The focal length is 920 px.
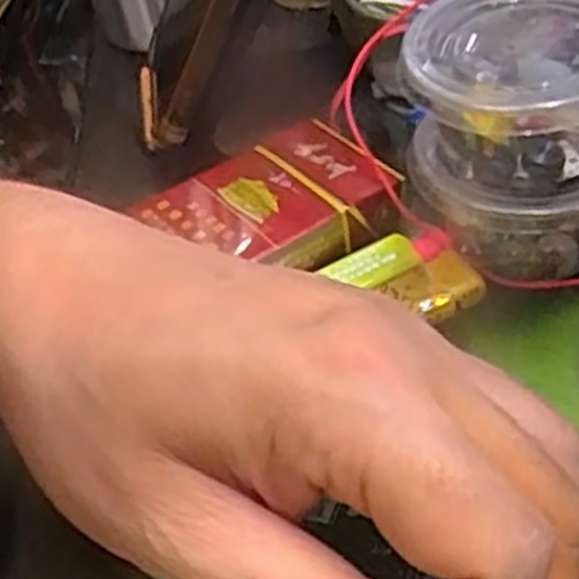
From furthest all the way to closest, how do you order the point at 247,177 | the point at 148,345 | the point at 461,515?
the point at 247,177
the point at 148,345
the point at 461,515

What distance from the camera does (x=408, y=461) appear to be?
0.520 ft

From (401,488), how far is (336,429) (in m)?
0.016

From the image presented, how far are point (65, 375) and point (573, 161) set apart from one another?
18.0 centimetres

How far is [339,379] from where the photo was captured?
0.166 m

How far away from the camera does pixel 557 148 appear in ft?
0.938

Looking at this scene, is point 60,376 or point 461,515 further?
point 60,376

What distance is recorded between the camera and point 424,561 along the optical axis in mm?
160

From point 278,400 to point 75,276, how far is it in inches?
2.28

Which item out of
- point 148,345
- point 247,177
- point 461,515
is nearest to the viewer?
point 461,515

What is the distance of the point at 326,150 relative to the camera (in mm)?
350

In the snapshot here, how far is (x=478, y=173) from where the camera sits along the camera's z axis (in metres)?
0.300

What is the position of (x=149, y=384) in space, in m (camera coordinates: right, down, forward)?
(-0.026, 0.018, 0.174)

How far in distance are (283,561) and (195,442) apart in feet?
0.091

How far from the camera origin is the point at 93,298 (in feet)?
0.626

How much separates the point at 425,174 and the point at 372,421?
6.50 inches

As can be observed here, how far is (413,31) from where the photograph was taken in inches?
11.52

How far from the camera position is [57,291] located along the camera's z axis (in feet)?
0.647

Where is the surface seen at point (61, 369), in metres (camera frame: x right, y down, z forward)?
(-0.044, 0.016, 0.186)

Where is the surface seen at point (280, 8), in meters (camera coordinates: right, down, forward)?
(-0.003, -0.145, 0.492)

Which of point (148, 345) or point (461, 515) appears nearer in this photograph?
point (461, 515)
